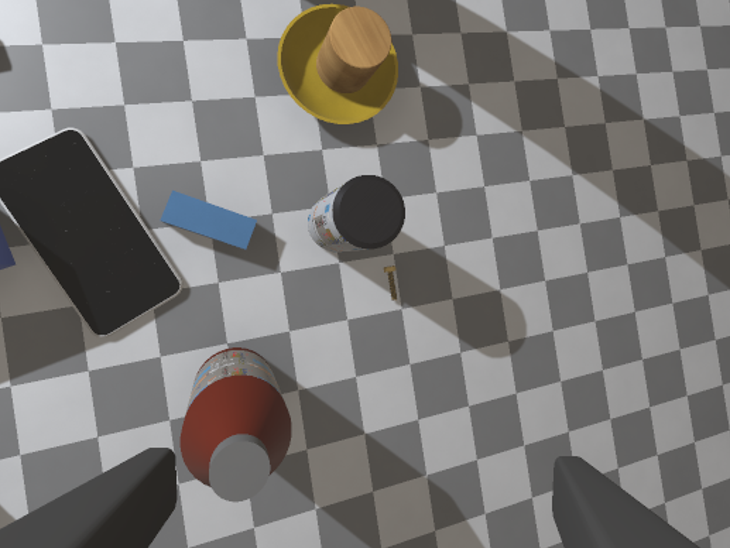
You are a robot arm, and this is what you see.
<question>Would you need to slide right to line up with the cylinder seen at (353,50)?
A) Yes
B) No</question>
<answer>B</answer>
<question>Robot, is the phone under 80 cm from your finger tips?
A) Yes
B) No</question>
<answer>A</answer>
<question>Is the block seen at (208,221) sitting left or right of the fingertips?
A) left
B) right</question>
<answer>A</answer>
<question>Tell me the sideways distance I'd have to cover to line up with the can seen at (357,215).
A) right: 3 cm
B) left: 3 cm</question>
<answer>B</answer>
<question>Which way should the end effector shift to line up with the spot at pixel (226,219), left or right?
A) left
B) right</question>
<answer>A</answer>
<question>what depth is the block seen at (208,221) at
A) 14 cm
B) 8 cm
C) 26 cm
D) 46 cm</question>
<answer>D</answer>
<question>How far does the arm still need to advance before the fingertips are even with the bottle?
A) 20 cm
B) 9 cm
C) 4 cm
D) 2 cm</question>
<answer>A</answer>
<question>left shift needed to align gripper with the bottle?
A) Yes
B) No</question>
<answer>A</answer>
